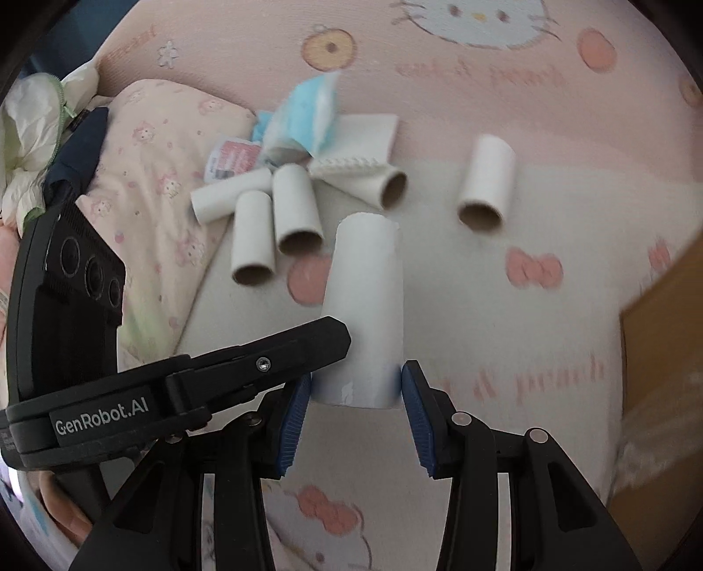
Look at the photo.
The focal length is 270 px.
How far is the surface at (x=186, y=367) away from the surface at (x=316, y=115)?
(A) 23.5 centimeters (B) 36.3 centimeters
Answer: A
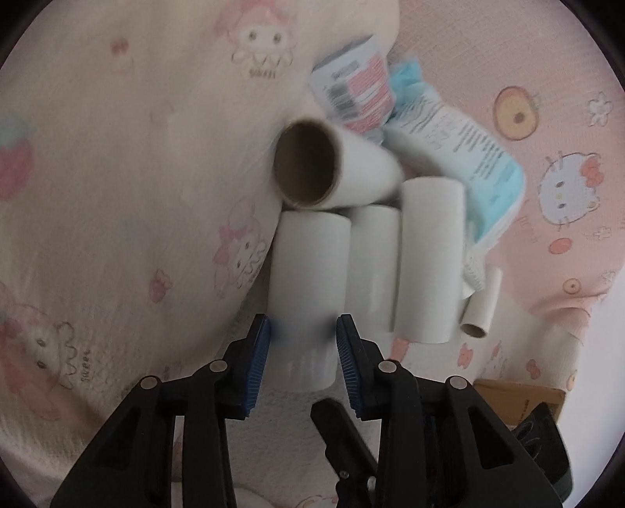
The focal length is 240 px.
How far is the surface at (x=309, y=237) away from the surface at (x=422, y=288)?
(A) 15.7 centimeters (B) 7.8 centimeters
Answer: B
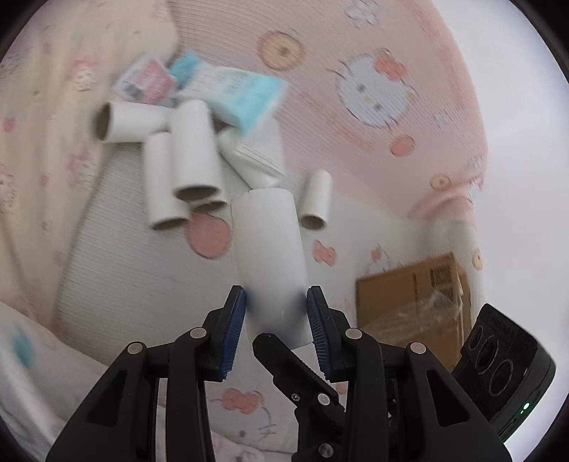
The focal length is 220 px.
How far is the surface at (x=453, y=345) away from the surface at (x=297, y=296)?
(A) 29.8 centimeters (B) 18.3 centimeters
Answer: A
